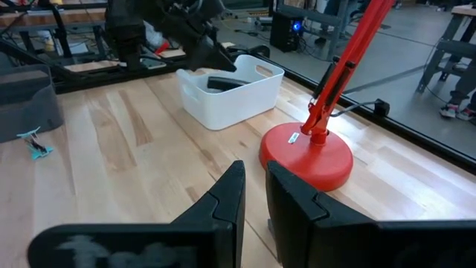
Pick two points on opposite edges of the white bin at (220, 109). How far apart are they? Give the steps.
Actual size ≈ 20.4 cm
Edge pixels: (183, 103), (281, 80)
Size in pixels = sqrt((281 - 183)^2 + (103 - 80)^2) = 101 px
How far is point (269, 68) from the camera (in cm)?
53.4
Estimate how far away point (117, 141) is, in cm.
42.5
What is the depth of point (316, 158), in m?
0.368
